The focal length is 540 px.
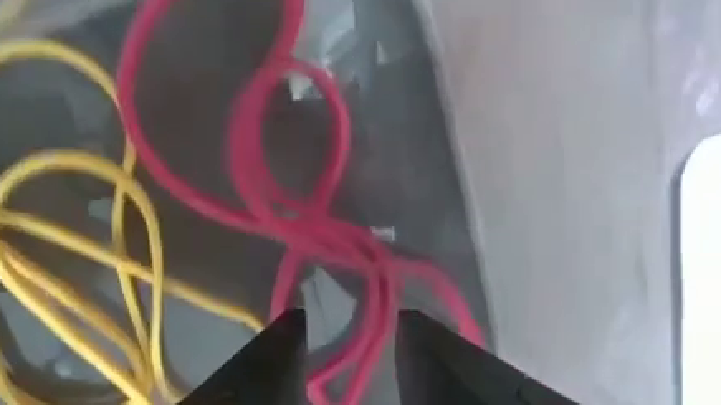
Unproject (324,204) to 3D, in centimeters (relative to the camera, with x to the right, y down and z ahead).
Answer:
(-0.8, 0.0, 11.3)

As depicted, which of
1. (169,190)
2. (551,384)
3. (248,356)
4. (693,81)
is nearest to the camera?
(248,356)

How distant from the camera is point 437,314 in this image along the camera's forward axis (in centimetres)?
13.1

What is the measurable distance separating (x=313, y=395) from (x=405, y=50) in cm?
8.0

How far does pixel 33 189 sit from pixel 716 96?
147mm

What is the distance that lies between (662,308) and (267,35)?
126 millimetres

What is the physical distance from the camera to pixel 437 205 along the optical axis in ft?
0.40

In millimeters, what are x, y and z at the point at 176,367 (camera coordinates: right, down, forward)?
(-42, 37, 116)

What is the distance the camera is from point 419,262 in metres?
0.12

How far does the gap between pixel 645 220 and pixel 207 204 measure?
10.6cm

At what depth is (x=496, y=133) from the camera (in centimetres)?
11.9

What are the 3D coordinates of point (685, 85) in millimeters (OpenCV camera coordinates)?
(71, -26, 128)

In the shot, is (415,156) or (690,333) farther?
(690,333)

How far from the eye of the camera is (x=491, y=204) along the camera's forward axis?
12.5 centimetres

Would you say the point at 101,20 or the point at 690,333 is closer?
the point at 101,20

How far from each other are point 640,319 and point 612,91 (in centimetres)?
6.5

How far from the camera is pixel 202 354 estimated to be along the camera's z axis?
4.59 inches

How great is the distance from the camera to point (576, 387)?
0.15 m

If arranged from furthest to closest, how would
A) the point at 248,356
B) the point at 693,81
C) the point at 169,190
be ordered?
1. the point at 693,81
2. the point at 169,190
3. the point at 248,356

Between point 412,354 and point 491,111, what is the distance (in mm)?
55

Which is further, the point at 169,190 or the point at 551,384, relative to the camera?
the point at 551,384

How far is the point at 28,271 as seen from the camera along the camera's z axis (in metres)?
0.10

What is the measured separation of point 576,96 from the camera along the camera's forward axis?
121 mm
